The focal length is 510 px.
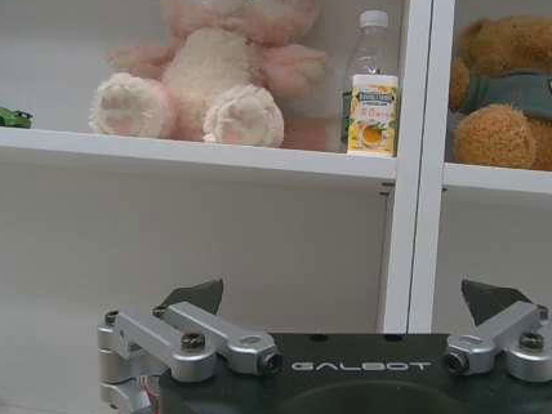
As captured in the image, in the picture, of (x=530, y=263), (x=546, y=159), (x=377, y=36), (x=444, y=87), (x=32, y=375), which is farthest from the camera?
(x=32, y=375)

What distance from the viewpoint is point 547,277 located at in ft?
2.005

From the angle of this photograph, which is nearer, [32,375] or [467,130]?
[467,130]

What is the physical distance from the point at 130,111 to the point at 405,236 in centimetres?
27.4

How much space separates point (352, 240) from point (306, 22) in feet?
0.921

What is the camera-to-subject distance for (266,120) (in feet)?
1.513

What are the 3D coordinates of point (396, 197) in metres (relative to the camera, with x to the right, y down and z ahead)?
(0.100, -0.007, 0.413)

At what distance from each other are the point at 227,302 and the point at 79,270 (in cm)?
21.1

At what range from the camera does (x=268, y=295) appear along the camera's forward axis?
2.203ft

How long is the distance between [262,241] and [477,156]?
1.086 ft

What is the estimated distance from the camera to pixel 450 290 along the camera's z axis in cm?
63.3

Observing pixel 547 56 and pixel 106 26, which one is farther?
pixel 106 26

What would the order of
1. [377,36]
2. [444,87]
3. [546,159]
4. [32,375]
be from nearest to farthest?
[444,87]
[546,159]
[377,36]
[32,375]

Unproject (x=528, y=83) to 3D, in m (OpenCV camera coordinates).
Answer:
(0.267, -0.131, 0.508)

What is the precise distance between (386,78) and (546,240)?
1.087ft

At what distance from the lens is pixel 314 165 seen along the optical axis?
16.70 inches

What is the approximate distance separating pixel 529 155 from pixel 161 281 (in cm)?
48.6

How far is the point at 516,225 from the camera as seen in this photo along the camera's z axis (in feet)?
2.030

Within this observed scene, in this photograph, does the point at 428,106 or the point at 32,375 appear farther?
the point at 32,375

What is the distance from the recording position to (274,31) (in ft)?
1.897

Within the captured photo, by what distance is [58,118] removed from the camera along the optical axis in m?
0.733

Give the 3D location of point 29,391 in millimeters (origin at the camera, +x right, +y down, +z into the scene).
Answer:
(-330, 247, 724)

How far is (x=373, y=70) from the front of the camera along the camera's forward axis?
52.3cm
